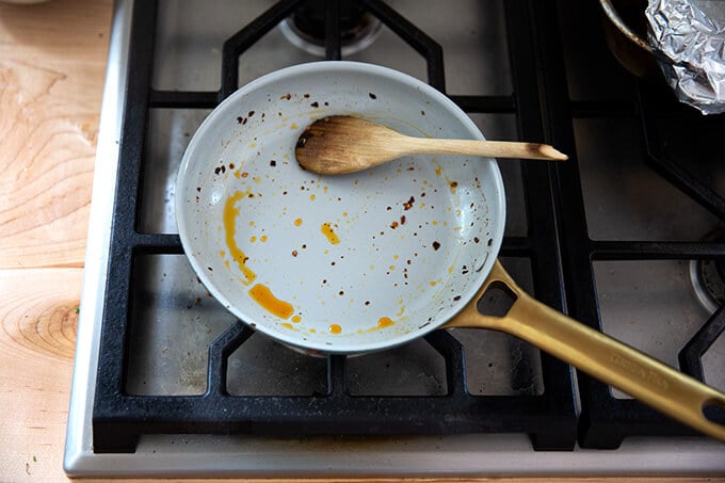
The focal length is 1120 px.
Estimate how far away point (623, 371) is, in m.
0.73
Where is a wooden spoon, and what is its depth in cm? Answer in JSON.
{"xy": [390, 144], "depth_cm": 84.4}
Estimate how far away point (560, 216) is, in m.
0.85
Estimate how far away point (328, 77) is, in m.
0.87
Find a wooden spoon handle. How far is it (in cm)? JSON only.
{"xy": [481, 148], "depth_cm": 81.9}
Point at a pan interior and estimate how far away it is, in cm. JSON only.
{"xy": [337, 222], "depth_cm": 85.5}
